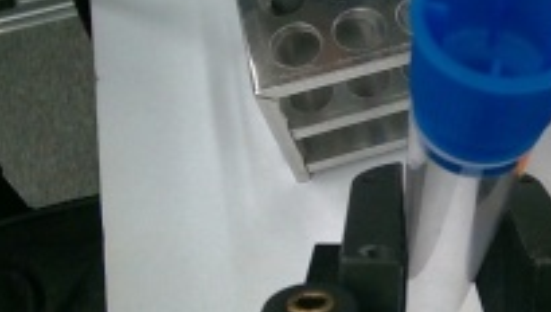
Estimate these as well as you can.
(1) Is pixel x=12, y=302 nearer than 70 centimetres to the camera or not?
Solution: Yes.
(2) is pixel x=189, y=227 nearer to camera compared to the blue cap at pixel x=501, y=47
Solution: No.
(3) What is the distance between the blue cap at pixel x=501, y=47 and pixel x=404, y=1, measured point to point in centimeters?
Solution: 15.8 centimetres.
(4) How far from the camera would you say pixel x=259, y=200 is in centimeters?
Solution: 26.8 centimetres.
